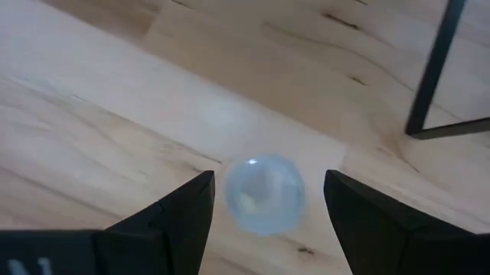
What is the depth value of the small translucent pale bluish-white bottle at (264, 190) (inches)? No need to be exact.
About 6 inches from the camera.
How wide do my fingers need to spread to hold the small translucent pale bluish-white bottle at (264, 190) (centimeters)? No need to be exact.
The small translucent pale bluish-white bottle at (264, 190): about 5 centimeters.
